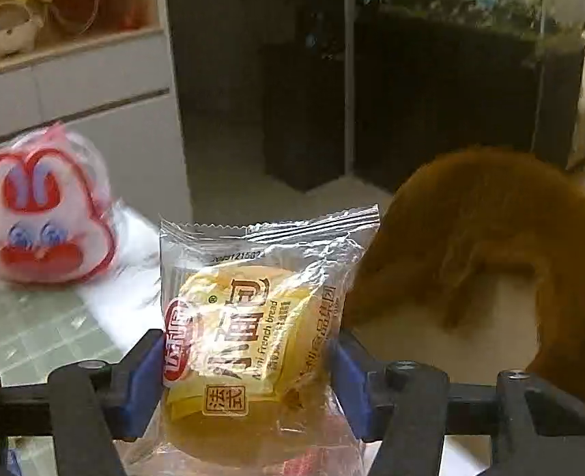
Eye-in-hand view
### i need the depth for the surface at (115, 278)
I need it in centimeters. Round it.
68 cm from the camera.

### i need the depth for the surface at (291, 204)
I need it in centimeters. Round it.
245 cm from the camera.

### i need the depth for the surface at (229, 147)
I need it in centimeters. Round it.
301 cm from the camera.

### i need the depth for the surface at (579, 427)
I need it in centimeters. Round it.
7 cm from the camera.

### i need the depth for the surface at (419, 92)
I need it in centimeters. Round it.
212 cm from the camera.

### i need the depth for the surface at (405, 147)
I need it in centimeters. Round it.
232 cm from the camera.

